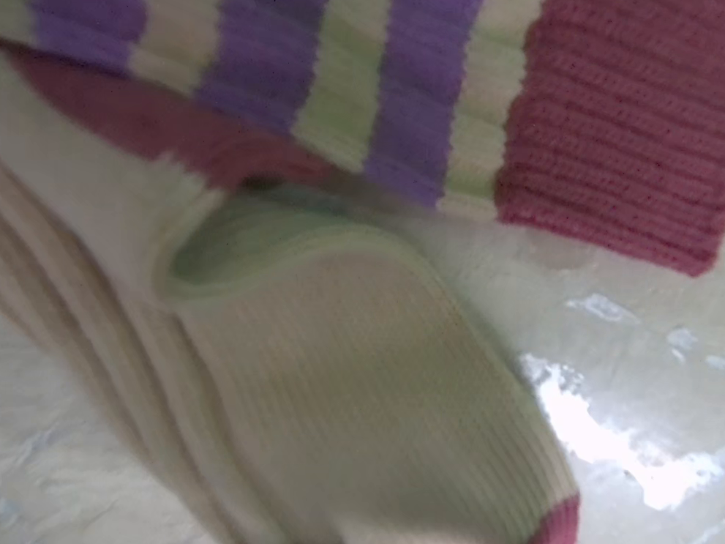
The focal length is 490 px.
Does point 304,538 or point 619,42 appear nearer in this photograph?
point 619,42

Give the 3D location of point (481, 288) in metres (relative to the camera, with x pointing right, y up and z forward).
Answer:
(0.022, -0.003, 0.088)

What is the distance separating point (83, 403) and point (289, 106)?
6.9 centimetres

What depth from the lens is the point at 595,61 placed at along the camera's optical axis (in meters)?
0.072

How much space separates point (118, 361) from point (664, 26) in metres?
0.101

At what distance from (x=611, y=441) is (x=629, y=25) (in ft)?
0.242

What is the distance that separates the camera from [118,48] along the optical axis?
7.3cm

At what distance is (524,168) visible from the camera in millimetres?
77

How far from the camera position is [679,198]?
0.073 metres

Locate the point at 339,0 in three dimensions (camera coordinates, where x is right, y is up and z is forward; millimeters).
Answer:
(-2, 35, 73)

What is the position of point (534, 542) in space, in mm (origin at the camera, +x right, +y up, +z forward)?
(32, -48, 86)

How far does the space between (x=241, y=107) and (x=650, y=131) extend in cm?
6.1

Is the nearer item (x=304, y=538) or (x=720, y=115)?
(x=720, y=115)

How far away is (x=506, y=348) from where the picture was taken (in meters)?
0.091

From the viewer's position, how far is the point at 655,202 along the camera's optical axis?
0.241 feet

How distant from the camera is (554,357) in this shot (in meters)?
0.090

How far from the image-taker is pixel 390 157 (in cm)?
7.6

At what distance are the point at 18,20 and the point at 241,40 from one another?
26mm

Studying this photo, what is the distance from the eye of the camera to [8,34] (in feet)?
0.243
